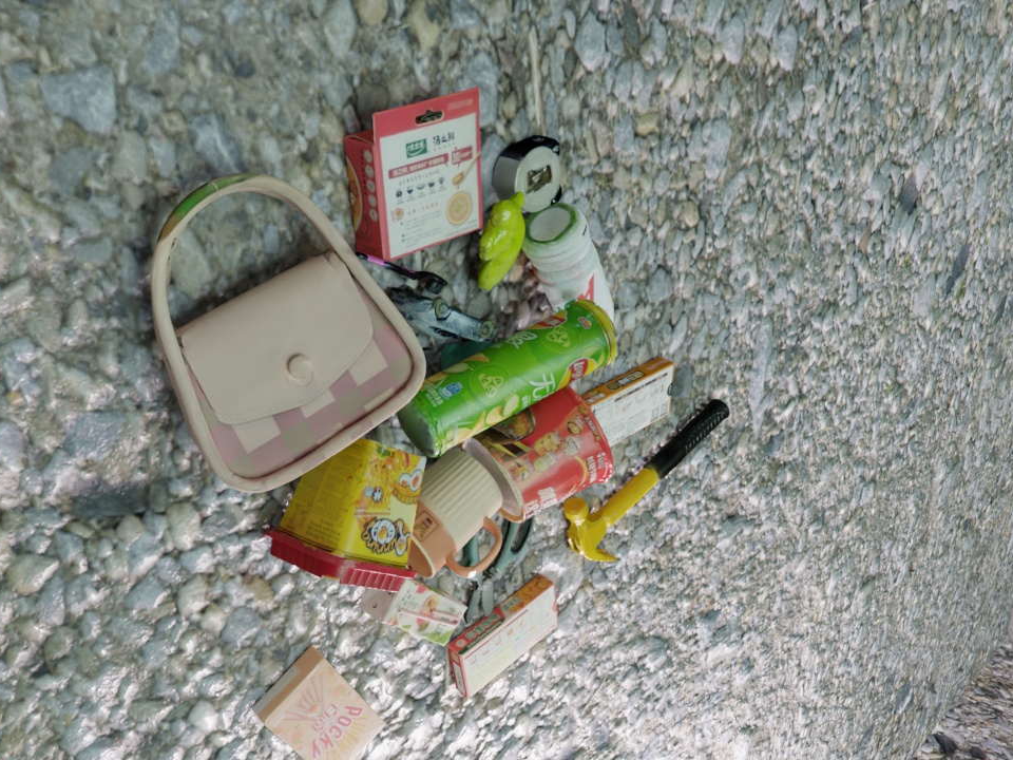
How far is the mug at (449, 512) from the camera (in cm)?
95.8
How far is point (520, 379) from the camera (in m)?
0.883
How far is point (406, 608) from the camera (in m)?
1.000
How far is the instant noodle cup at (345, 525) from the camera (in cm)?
87.2
